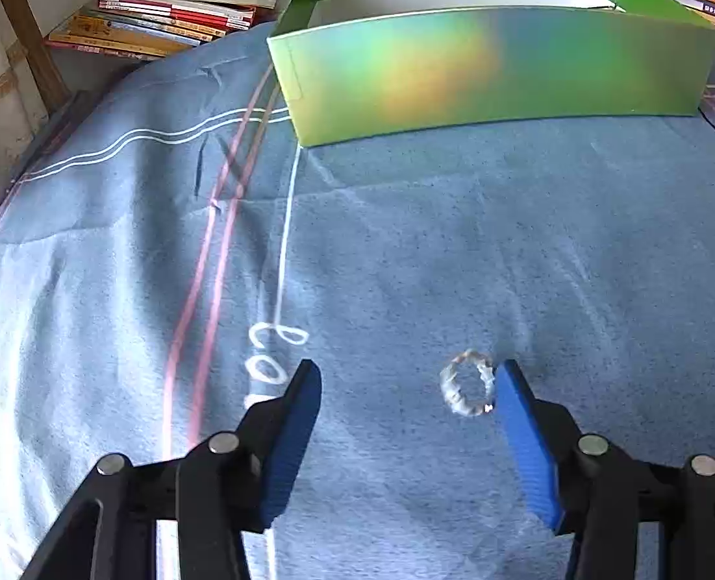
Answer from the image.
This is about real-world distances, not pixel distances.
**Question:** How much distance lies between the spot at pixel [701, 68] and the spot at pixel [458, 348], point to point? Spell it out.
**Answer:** two hundred forty-two millimetres

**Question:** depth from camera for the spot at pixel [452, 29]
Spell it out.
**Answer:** one hundred fifty-nine millimetres

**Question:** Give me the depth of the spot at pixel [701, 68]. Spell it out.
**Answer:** one hundred fifty-two millimetres

